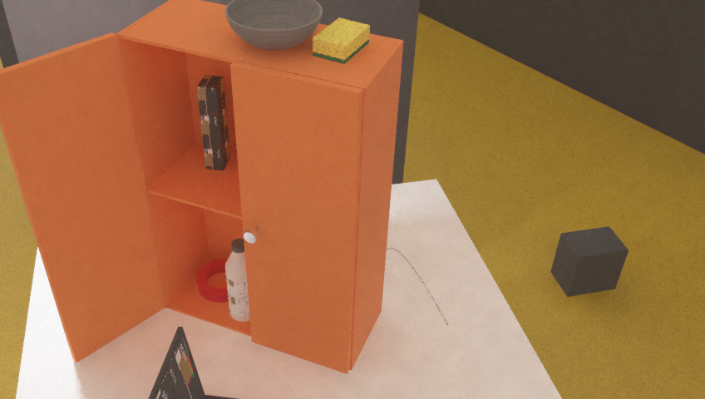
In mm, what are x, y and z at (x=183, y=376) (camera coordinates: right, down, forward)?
(-295, 310, 1259)

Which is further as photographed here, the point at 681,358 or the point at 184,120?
the point at 681,358

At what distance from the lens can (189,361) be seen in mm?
1290

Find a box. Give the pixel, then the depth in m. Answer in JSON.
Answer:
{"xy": [214, 121], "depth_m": 1.348}

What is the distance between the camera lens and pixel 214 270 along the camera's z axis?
1627 mm

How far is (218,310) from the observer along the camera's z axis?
154.7cm

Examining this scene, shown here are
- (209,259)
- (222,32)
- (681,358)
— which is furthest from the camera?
(681,358)

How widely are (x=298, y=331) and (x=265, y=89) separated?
52.4 centimetres

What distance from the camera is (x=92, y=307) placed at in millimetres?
1394

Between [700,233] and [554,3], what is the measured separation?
1558 millimetres

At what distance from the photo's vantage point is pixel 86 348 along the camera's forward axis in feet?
4.687

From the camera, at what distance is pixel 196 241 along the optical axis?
63.14 inches

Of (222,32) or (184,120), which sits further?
(184,120)

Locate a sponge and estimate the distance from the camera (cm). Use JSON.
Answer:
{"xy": [341, 41], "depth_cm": 110.5}

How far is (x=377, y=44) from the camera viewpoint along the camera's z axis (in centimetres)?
117.1

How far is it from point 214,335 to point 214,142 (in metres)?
0.410

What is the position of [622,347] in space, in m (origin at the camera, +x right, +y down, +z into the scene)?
(0.962, 0.529, 2.572)

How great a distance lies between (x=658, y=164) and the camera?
11.524ft

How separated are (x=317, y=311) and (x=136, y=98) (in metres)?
0.504
